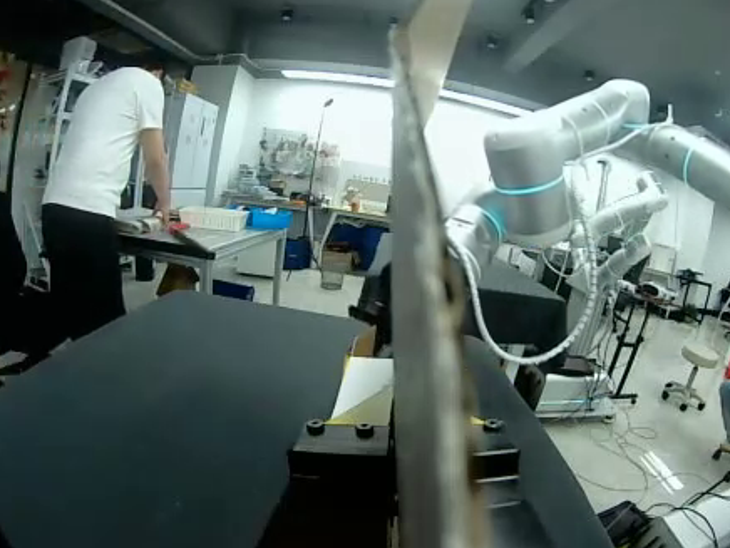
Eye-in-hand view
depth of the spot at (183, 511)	0.22 m.
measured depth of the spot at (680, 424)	1.37 m.
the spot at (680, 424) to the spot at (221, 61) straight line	5.81 m.
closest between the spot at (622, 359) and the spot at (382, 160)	The spot at (622, 359).
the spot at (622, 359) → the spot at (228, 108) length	5.00 m.
